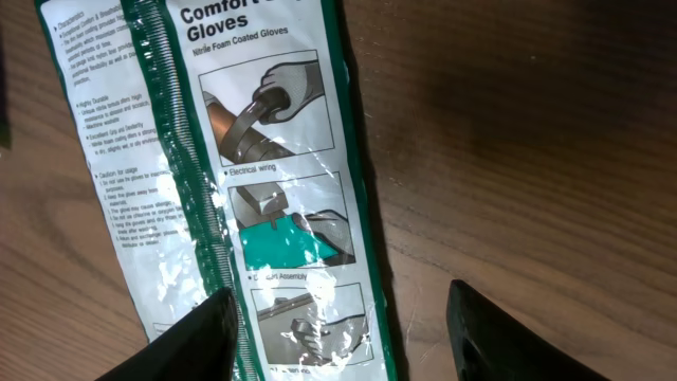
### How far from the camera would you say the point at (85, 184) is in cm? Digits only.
18.2

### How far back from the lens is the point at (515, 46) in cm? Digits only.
12.5

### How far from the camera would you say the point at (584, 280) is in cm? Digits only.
13.8

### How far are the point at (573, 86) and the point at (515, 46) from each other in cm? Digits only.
2.6

